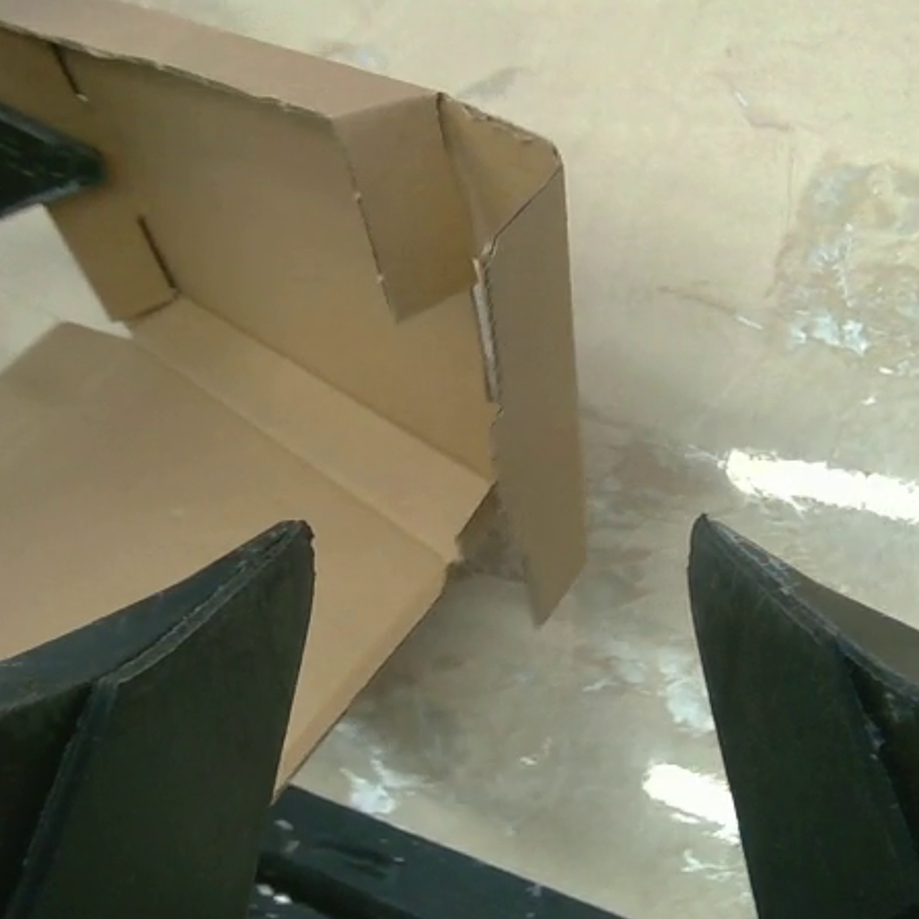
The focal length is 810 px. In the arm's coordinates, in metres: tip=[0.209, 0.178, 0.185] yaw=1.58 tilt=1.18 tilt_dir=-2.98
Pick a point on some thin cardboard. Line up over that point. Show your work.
Thin cardboard: at (325, 243)
Spot straight below the gripper: (665, 604)
Error right in the picture ~ -0.075 m
Error up in the picture ~ 0.101 m
Picture right, in the arm's axes = (cos(yaw), sin(yaw)) = (cos(1.58), sin(1.58)) = (-0.009, 1.000)
Picture up, in the arm's axes = (-sin(yaw), cos(yaw)) = (-1.000, -0.009)
Move = error right * picture right + error up * picture up = -0.075 * (-0.009, 1.000) + 0.101 * (-1.000, -0.009) = (-0.100, -0.076) m
Target = tip + move = (0.209, 0.178) + (-0.100, -0.076) = (0.109, 0.102) m
Distance to move = sqrt((-0.100)**2 + (-0.076)**2) = 0.126 m
Lined up before the move (within 0.02 m)? 0.126 >= 0.02, so no
